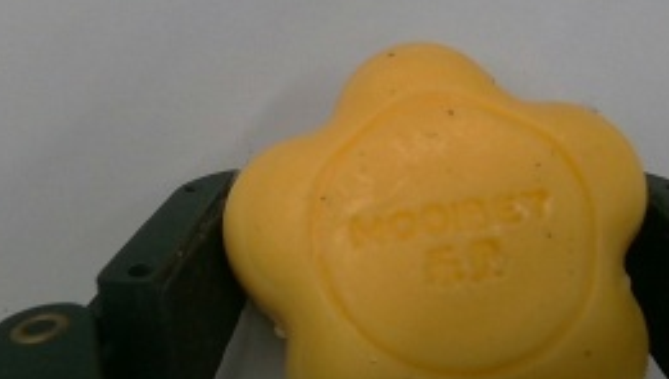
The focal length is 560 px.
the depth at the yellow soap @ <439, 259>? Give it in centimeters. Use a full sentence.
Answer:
The yellow soap @ <439, 259> is at a depth of 6.3 centimetres.
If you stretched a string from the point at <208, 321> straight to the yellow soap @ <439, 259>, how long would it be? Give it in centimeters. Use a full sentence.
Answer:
The actual distance between the point at <208, 321> and the yellow soap @ <439, 259> is close to 3.4 centimetres.
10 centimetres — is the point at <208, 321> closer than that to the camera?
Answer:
Yes
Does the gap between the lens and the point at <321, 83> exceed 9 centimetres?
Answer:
Yes
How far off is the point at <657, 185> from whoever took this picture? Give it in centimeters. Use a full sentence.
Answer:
The depth of the point at <657, 185> is 8.4 centimetres.
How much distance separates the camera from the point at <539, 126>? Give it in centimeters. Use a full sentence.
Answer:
As far as I can tell, the point at <539, 126> is 6.8 centimetres from the camera.
